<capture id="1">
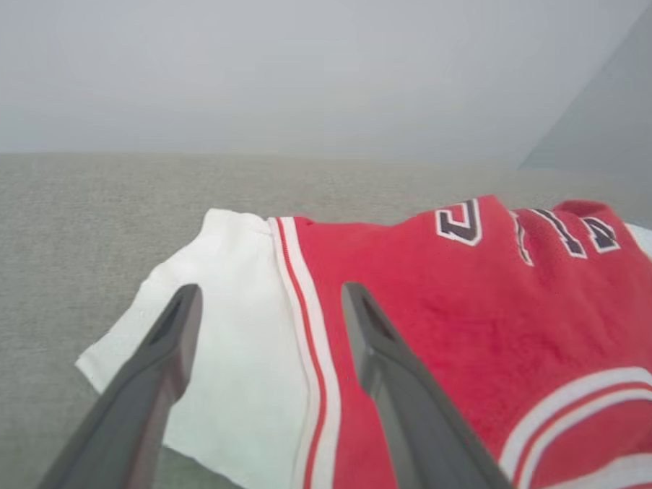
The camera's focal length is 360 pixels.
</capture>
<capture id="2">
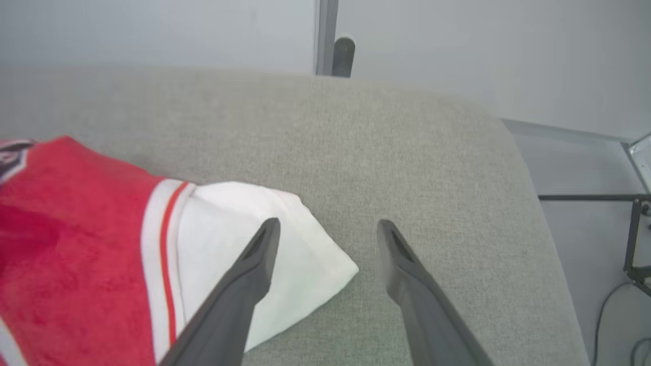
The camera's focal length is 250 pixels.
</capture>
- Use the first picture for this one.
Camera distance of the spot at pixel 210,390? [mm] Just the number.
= 184
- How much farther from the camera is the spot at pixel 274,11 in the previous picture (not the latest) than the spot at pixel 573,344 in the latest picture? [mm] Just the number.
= 181
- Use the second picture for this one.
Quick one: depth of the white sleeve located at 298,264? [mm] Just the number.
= 180
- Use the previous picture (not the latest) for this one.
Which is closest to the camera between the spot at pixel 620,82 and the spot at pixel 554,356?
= spot at pixel 554,356
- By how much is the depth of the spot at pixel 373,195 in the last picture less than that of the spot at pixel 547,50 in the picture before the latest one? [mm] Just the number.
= 245
